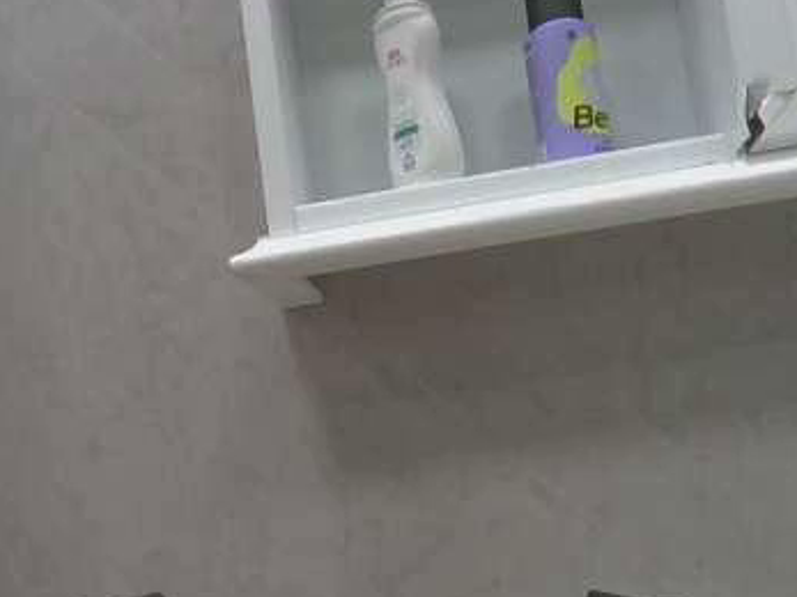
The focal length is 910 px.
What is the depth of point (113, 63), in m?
0.663
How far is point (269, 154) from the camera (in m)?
0.541
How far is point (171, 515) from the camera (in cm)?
64.4
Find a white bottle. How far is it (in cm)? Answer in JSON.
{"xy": [426, 148], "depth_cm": 53.9}
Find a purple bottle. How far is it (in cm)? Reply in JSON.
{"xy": [563, 58], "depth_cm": 53.2}
